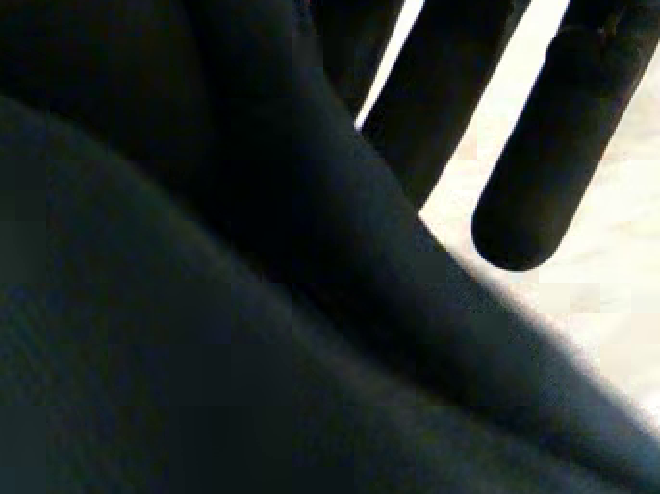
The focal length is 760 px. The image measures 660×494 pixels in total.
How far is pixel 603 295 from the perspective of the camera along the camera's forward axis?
2.061 feet

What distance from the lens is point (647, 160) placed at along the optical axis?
2.046 ft

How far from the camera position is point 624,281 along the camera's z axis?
622mm

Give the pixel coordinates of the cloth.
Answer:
(64,427)

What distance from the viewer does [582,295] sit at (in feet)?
2.083

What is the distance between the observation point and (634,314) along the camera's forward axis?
61.6cm

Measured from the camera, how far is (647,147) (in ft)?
2.049

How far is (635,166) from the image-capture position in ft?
2.056

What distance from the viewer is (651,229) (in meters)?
0.617
